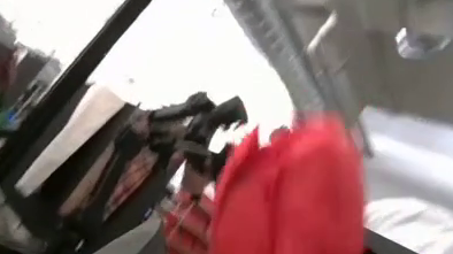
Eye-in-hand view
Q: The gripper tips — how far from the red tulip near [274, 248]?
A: approximately 24 mm
